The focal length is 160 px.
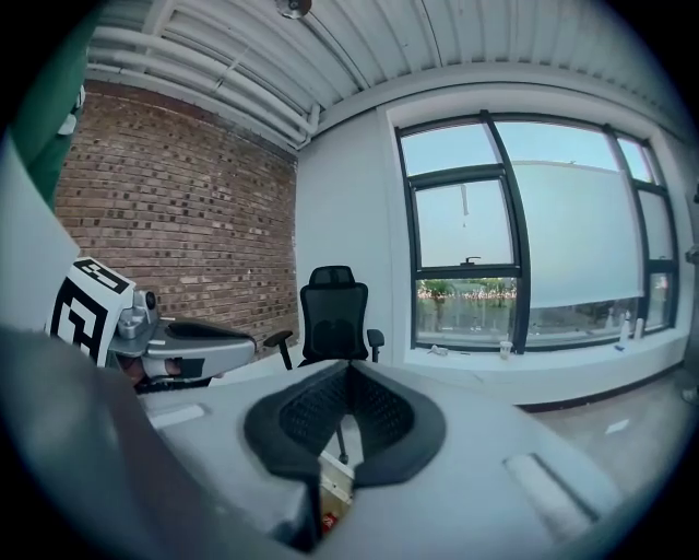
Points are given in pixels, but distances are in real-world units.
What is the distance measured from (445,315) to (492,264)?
57.5cm

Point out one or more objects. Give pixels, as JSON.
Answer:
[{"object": "bin", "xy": [334, 482]}]

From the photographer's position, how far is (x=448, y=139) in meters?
1.146

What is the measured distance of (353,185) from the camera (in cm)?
131.6

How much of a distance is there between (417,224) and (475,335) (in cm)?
107.9

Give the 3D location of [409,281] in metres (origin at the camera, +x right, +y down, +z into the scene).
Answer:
(0.454, 0.010, 1.268)

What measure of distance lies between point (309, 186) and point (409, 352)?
6.130ft

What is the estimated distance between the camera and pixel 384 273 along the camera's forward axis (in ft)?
3.957

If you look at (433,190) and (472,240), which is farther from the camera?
(433,190)

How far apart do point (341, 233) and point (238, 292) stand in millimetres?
982

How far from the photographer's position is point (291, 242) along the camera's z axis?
5.367 ft

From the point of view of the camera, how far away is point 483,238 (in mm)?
1097

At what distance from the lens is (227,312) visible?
3.533 feet

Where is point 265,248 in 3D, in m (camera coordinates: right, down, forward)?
(-0.783, -0.288, 1.387)

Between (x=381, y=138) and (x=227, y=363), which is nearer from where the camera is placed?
(x=227, y=363)

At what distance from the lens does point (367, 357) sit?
1.139 m

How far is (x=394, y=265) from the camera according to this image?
1.166 meters

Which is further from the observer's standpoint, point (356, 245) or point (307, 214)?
point (307, 214)
